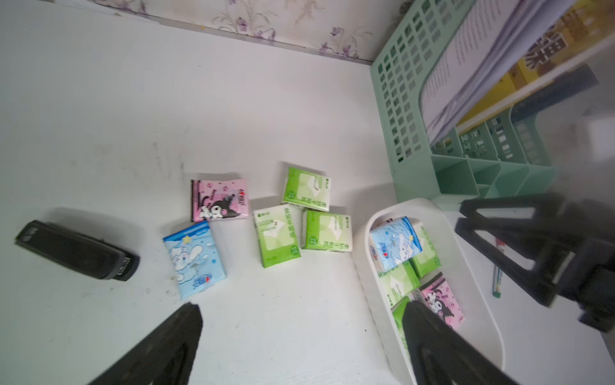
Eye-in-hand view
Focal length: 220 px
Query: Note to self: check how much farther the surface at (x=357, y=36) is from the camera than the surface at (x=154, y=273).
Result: 225 mm
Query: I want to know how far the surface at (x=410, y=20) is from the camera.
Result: 396 mm
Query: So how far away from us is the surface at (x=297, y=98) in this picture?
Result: 419 mm
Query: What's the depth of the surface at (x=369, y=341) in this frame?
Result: 315 mm
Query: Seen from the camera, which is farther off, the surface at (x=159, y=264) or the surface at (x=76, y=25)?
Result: the surface at (x=76, y=25)
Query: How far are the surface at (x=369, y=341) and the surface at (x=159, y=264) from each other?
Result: 306 mm
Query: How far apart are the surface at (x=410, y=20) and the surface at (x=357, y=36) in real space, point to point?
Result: 127 mm
